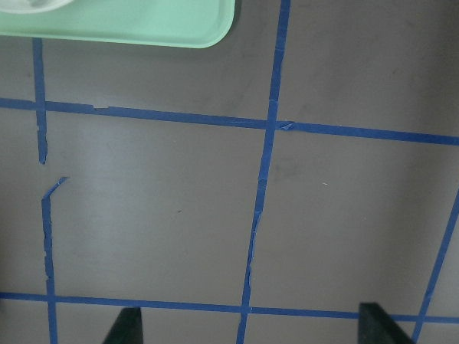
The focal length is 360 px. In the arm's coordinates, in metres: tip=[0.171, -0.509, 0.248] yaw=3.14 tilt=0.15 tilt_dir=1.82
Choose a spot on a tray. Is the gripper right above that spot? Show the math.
Tray: pixel (178, 23)
Spot straight below the gripper: (225, 182)
Error right in the image ~ -0.043 m
Error up in the image ~ 0.165 m
Image right, in the arm's axes = (cos(yaw), sin(yaw)) = (cos(3.14), sin(3.14)) = (-1.000, 0.002)
Image up, in the arm's axes = (-sin(yaw), cos(yaw)) = (-0.002, -1.000)
Move = error right * image right + error up * image up = -0.043 * (-1.000, 0.002) + 0.165 * (-0.002, -1.000) = (0.043, -0.165) m
Target = tip + move = (0.171, -0.509) + (0.043, -0.165) = (0.214, -0.674) m
Length of the move = sqrt(0.043**2 + (-0.165)**2) = 0.171 m
Lined up (within 0.02 m)? 0.171 >= 0.02, so no
